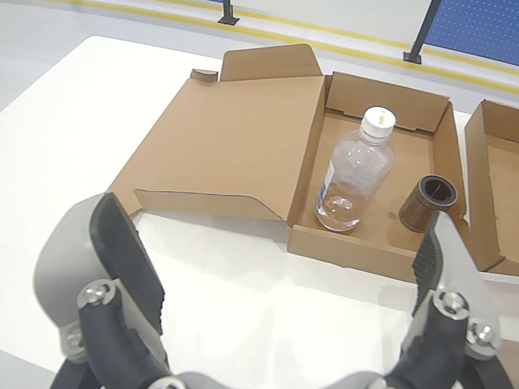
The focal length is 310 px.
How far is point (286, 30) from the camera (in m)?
2.307
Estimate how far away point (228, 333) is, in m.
0.341
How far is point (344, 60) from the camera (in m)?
2.153
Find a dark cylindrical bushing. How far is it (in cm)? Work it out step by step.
Pixel: (434, 194)
Edges: (405, 226), (447, 180)
Apparent span = √((447 − 405)² + (226 − 180)²) = 62 px
Physical span ≈ 8.2 cm
Distance from the camera = focal length × physical span ÷ apparent span = 310 × 8.2 ÷ 62 = 41.0 cm
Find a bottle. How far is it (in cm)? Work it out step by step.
Pixel: (361, 163)
Edges: (332, 153), (381, 183)
Apparent span = √((381 − 332)² + (183 − 153)²) = 57 px
Physical span ≈ 6.2 cm
Distance from the camera = focal length × physical span ÷ apparent span = 310 × 6.2 ÷ 57 = 33.7 cm
